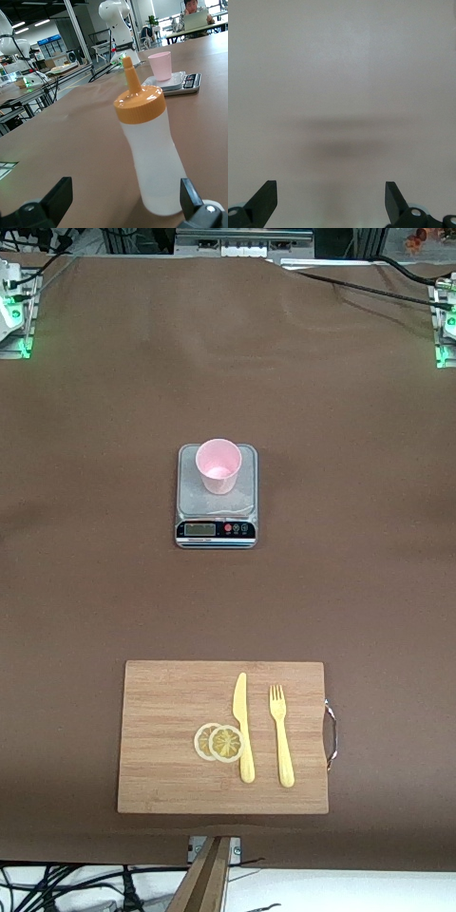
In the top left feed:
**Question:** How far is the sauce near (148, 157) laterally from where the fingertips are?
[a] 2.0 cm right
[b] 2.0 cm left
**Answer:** [a] 2.0 cm right

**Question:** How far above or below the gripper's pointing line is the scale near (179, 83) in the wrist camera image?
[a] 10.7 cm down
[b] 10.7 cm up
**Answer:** [b] 10.7 cm up

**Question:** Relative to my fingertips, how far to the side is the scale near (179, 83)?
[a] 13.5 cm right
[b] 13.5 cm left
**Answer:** [a] 13.5 cm right

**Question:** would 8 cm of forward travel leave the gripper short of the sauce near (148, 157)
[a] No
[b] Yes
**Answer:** [a] No

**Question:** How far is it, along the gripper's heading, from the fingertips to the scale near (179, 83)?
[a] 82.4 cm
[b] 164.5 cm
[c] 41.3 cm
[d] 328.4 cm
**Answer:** [c] 41.3 cm

